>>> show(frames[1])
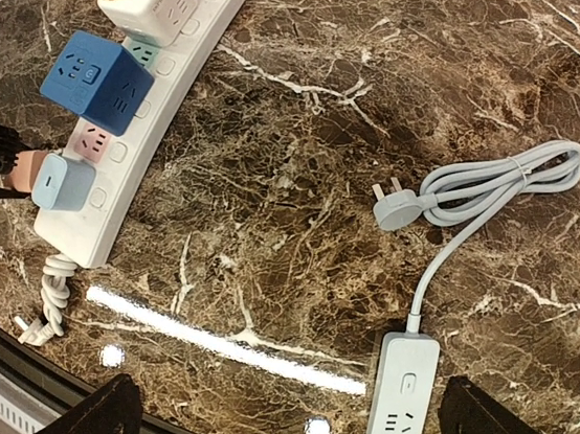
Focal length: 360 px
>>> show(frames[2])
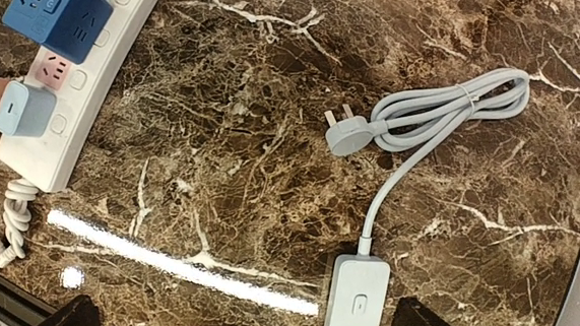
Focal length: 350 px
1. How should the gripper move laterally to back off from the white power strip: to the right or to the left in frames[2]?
right
